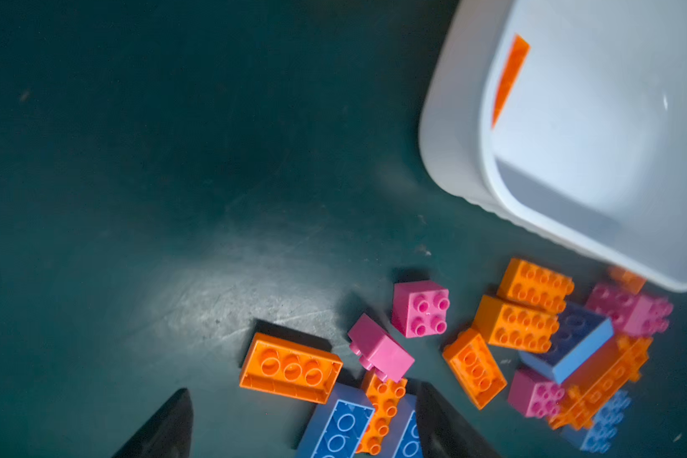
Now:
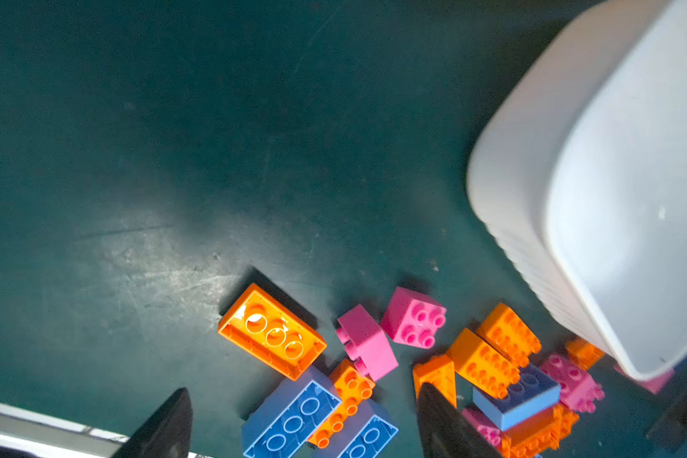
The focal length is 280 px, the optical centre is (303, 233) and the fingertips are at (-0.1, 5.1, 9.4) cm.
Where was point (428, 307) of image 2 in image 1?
[429, 295]
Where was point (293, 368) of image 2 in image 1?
[320, 392]
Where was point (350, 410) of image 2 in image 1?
[390, 412]
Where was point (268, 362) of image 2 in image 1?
[295, 395]
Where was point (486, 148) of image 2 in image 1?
[426, 131]
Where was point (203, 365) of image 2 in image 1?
[241, 415]
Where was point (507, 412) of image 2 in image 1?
[557, 363]
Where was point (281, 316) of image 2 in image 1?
[291, 352]
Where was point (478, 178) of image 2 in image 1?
[430, 160]
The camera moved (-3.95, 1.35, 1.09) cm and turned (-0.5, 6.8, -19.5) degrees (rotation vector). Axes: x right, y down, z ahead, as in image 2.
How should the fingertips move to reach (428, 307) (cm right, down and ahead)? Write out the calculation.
Match in image 1: (429, 295)
Lens distortion: small
Without the rotation = (429, 295) rotated by (0.5, -6.8, 19.5) degrees = (365, 322)
Disparity in x = 365 - 428 = -63 px
Pixels from centre = 365 - 303 = 62 px
Depth = (focal length * move right - pixels from centre * move ahead) / disparity = (280 * (-3.95) - 62 * 1.09) / (-63) = (-1106 - 67.58) / (-63) = -1173.58 / (-63) = 18.6 cm
Right of the camera ~ 8.4 cm
Down from the camera ~ 4.6 cm
From the fingertips = (right, down, depth) - fingertips = (8.4, 4.6, 18.6) - (-0.1, 5.1, 9.4) = (8.5, -0.5, 9.2) cm
Would the fingertips close on that exact spot? no
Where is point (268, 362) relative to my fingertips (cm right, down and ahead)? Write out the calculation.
Match in image 1: (295, 395)
Lens distortion: small
Without the rotation = (295, 395) rotated by (0.5, -6.8, 19.5) degrees = (208, 378)
Disparity in x = 208 - 268 = -60 px
Pixels from centre = 208 - 303 = -95 px
Depth = (focal length * move right - pixels from centre * move ahead) / disparity = (280 * (-3.95) - (-95) * 1.09) / (-60) = (-1106 - (-103.55)) / (-60) = -1002.45 / (-60) = 16.7 cm
Right of the camera ~ -2.1 cm
Down from the camera ~ 7.2 cm
From the fingertips = (right, down, depth) - fingertips = (-2.1, 7.2, 16.7) - (-0.1, 5.1, 9.4) = (-2.0, 2.1, 7.3) cm
Would the fingertips close on that exact spot? no
